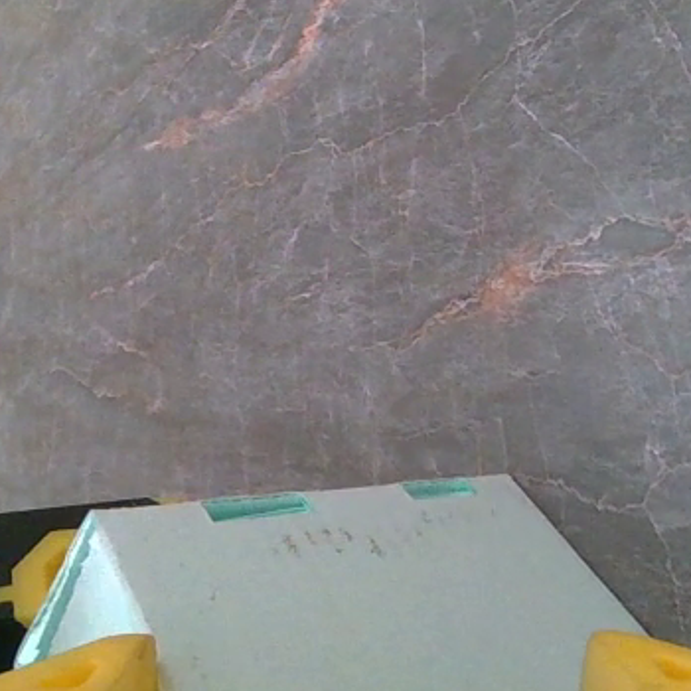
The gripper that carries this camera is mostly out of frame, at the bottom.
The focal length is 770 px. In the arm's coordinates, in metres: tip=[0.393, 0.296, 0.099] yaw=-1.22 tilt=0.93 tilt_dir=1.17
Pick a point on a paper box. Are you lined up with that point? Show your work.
Paper box: at (366, 662)
Where the gripper would land if it went straight down: (668, 594)
Error right in the image ≈ -0.011 m
Error up in the image ≈ -0.003 m
Image right, in the arm's axes = (cos(yaw), sin(yaw)) = (cos(-1.22), sin(-1.22)) = (0.344, -0.939)
Image up, in the arm's axes = (-sin(yaw), cos(yaw)) = (0.939, 0.344)
Move = error right · image right + error up · image up = -0.011 · (0.344, -0.939) + (-0.003) · (0.939, 0.344) = (-0.007, 0.009) m
Goal = tip + move = (0.393, 0.296) + (-0.007, 0.009) = (0.386, 0.305) m
Distance to move = √((-0.007)² + 0.009²) = 0.011 m
Lined up (within 0.02 m)? 0.011 < 0.02, so yes
